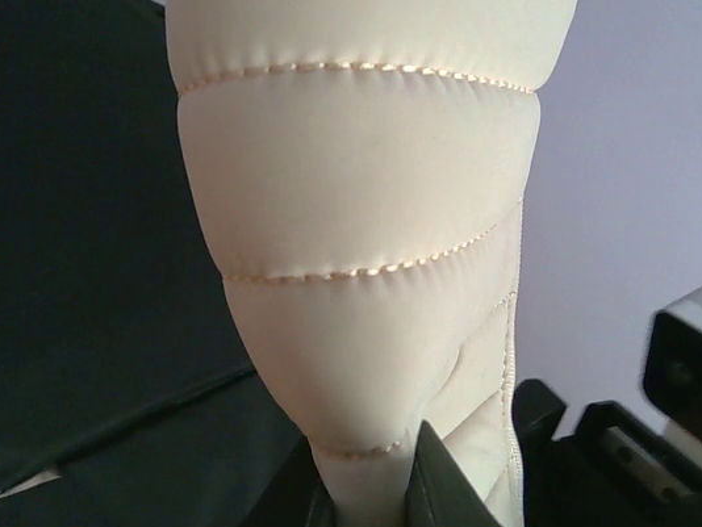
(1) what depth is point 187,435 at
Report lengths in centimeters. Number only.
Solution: 30.2
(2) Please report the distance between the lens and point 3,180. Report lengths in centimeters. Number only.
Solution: 26.3
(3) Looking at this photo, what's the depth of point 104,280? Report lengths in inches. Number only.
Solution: 11.4
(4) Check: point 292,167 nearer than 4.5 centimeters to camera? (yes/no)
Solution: no
